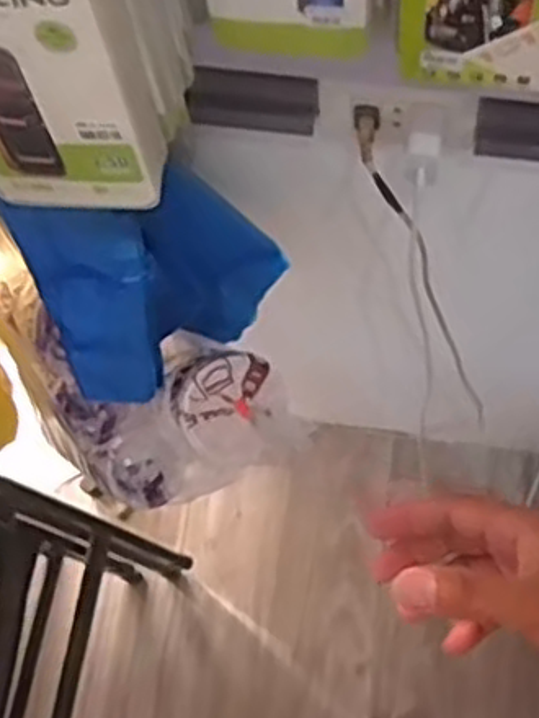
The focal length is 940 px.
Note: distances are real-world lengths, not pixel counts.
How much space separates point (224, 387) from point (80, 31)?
13.17 inches

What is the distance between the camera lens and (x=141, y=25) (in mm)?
467

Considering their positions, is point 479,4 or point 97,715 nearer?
point 479,4

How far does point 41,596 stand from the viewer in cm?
120.1

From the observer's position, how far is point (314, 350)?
1.149 m

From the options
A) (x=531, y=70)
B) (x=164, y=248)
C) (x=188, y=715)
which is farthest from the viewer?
(x=188, y=715)

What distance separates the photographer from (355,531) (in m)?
1.418

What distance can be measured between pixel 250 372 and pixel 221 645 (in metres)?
0.761

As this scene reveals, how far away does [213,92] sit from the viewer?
70.3cm

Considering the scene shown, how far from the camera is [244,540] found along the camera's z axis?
1.413 metres

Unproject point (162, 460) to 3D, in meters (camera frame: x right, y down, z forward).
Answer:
(-0.090, 0.087, 0.802)

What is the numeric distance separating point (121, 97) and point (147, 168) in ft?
0.170

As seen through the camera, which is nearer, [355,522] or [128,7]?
[128,7]

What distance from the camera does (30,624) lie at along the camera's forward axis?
1.171m

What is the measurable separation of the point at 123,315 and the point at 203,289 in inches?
3.78

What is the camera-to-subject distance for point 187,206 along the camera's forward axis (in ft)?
2.454

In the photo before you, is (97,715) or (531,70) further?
(97,715)

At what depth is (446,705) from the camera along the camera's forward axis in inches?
51.19

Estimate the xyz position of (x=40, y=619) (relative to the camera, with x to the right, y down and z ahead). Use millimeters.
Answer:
(-287, 328, 1195)

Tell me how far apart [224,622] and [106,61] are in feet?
3.525

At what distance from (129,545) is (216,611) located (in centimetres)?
21.5

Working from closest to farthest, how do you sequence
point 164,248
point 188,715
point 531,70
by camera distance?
point 531,70
point 164,248
point 188,715

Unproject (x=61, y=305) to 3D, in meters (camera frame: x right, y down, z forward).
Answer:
(-0.152, -0.039, 0.703)
